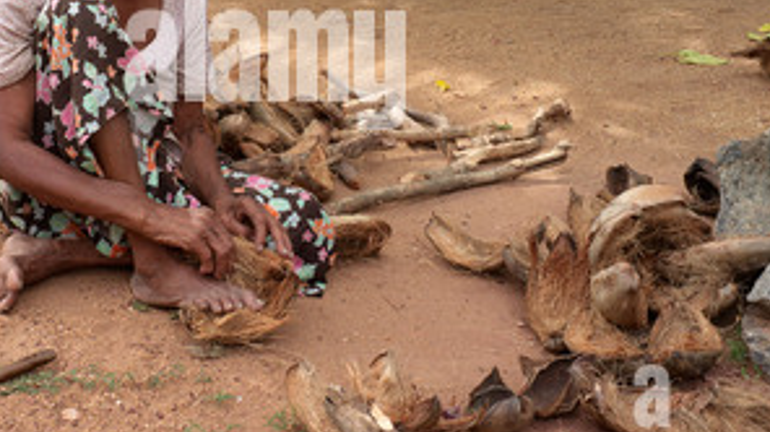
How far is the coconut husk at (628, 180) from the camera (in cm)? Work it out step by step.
Endpoints: (607, 193), (650, 177)
True span ≈ 12.6 cm
Apparent span = sqrt((650 - 607)^2 + (193 - 177)^2) = 46 px
Focal length ≈ 1020 px
Distance = focal length * true span / apparent span = 1020 * 12.6 / 46 = 279.4 cm
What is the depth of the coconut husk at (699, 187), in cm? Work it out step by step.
Endpoints: (698, 157), (708, 216)
True span ≈ 15.7 cm
Apparent span = sqrt((708 - 698)^2 + (216 - 157)^2) = 60 px
Distance = focal length * true span / apparent span = 1020 * 15.7 / 60 = 266.9 cm
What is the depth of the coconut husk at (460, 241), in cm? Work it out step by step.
Endpoints: (424, 231), (504, 266)
True span ≈ 20.9 cm
Apparent span = sqrt((504 - 424)^2 + (266 - 231)^2) = 87 px
Distance = focal length * true span / apparent span = 1020 * 20.9 / 87 = 245.0 cm
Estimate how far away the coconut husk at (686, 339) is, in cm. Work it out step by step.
Endpoints: (655, 319), (717, 363)
True span ≈ 14.6 cm
Apparent span = sqrt((717 - 655)^2 + (363 - 319)^2) = 76 px
Distance = focal length * true span / apparent span = 1020 * 14.6 / 76 = 195.9 cm
